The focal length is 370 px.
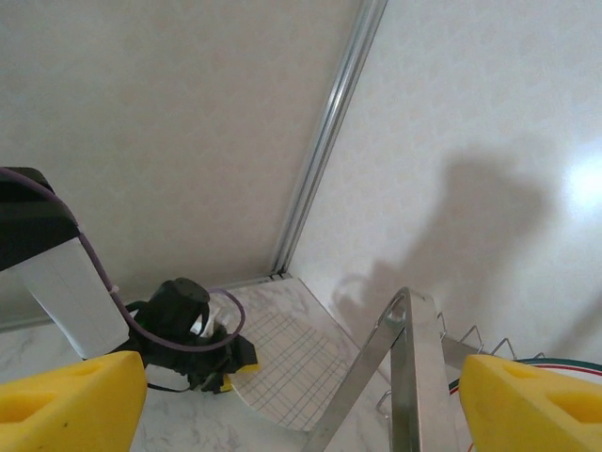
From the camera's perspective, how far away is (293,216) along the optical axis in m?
0.910

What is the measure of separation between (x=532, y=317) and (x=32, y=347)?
0.751m

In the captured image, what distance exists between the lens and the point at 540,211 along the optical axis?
498mm

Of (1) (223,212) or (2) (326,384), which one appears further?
(1) (223,212)

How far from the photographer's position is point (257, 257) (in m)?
0.948

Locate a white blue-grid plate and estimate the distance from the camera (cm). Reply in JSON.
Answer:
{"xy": [281, 368], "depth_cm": 66.6}

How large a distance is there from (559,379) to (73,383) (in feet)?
0.321

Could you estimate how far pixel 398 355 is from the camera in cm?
30.0

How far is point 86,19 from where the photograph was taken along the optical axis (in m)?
0.465

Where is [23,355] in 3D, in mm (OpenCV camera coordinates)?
(-423, 192, 558)

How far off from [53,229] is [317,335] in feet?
1.875

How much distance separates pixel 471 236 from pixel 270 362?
1.335ft

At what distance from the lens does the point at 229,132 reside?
68.5 centimetres

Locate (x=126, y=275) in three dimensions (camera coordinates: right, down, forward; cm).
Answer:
(-34.9, 9.2, 73.7)

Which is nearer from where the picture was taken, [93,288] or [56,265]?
[56,265]

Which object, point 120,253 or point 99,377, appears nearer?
point 99,377

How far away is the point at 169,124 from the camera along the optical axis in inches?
24.01

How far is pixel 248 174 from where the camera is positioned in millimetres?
774
